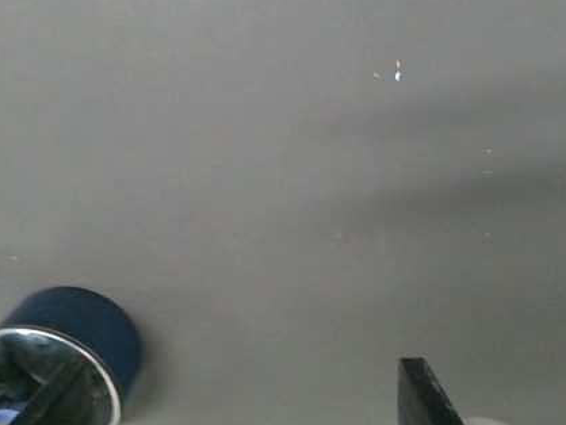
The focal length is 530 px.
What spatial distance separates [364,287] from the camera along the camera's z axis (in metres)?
0.551

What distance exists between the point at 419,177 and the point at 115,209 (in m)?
0.305

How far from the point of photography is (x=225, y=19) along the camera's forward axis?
17.99 inches

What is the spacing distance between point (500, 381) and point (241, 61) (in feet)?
1.443

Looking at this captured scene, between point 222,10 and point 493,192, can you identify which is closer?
point 222,10

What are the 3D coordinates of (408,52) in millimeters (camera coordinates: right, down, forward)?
(110, -141, 456)

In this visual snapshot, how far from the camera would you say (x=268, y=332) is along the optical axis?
0.582 metres

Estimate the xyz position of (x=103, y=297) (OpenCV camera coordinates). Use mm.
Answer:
(-198, 93, 580)

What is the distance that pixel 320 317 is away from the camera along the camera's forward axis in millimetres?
569

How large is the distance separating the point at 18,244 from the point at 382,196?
38.8cm

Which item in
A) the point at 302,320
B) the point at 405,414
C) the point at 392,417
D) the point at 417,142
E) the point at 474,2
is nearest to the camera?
the point at 405,414

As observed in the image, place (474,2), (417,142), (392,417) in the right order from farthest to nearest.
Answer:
(392,417) > (417,142) > (474,2)

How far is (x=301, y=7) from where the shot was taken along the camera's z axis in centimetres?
44.8

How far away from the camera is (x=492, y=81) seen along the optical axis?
0.461 metres

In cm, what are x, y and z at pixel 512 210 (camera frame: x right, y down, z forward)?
(22.1, -0.2, 50.6)

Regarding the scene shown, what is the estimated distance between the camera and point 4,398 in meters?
0.526

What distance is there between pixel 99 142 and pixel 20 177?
0.097 m

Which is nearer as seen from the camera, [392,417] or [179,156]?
[179,156]

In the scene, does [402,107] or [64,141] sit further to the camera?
[64,141]

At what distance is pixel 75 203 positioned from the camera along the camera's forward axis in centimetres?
53.8

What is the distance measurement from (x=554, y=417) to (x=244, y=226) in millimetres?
413

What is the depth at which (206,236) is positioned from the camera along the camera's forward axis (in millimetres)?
542

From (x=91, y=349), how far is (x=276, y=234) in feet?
0.701
